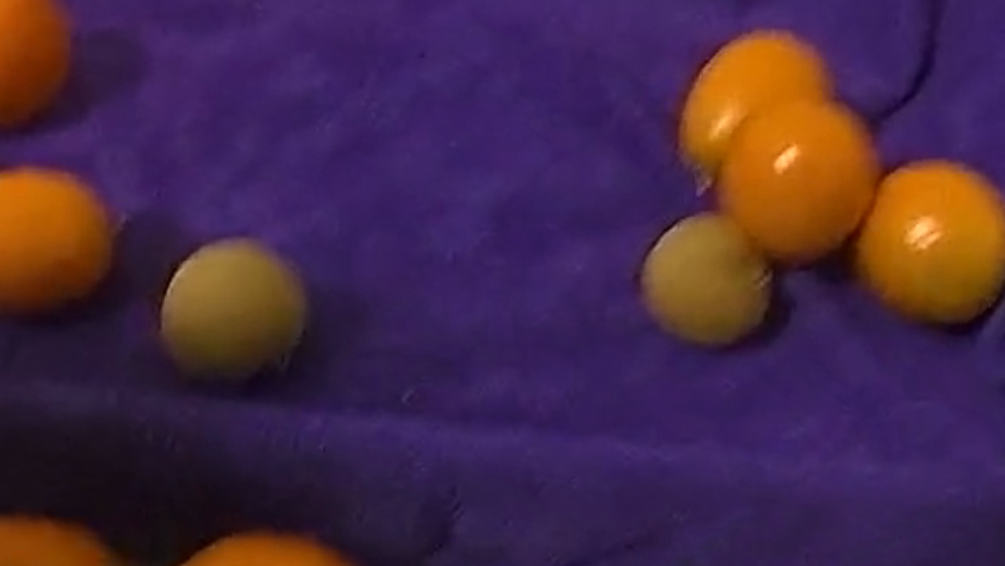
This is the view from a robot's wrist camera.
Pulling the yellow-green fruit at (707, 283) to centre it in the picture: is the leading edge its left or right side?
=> left
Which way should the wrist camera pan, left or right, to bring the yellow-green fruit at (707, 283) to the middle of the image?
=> right
